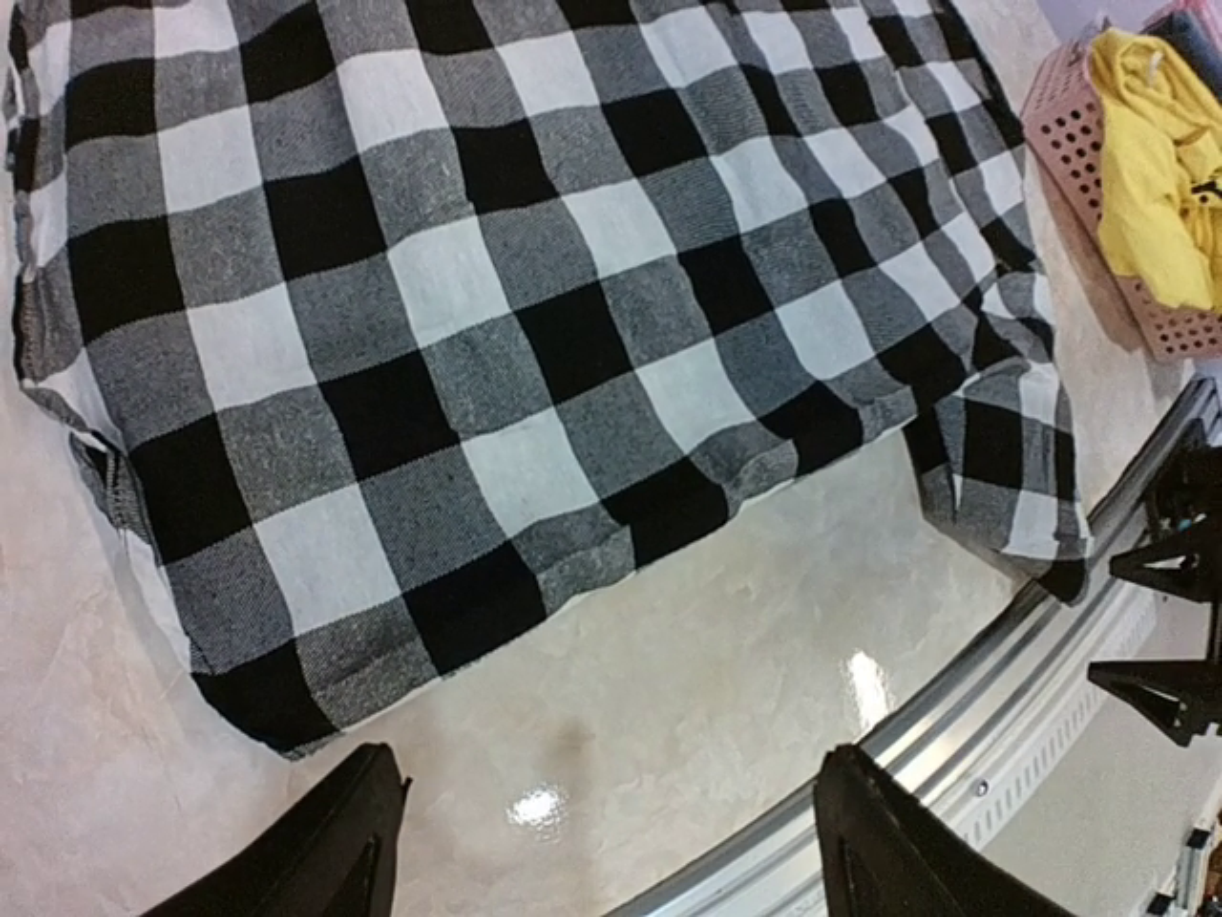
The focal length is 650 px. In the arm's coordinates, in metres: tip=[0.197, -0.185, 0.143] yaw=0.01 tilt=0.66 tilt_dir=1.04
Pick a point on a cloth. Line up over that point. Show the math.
Cloth: pixel (430, 310)
Where the gripper would land: (474, 655)
Gap right in the image ≈ -0.015 m
Gap up in the image ≈ 0.118 m
Image right, in the arm's axes = (cos(yaw), sin(yaw)) = (cos(0.01), sin(0.01)) = (1.000, 0.010)
Image up, in the arm's axes = (-sin(yaw), cos(yaw)) = (-0.010, 1.000)
Move = gap right · image right + gap up · image up = -0.015 · (1.000, 0.010) + 0.118 · (-0.010, 1.000) = (-0.016, 0.118) m
New position = tip + move = (0.197, -0.185) + (-0.016, 0.118) = (0.181, -0.067) m
Distance to move = √((-0.016)² + 0.118²) = 0.119 m
Lined up before the move (within 0.02 m)? 0.119 ≥ 0.02, so no
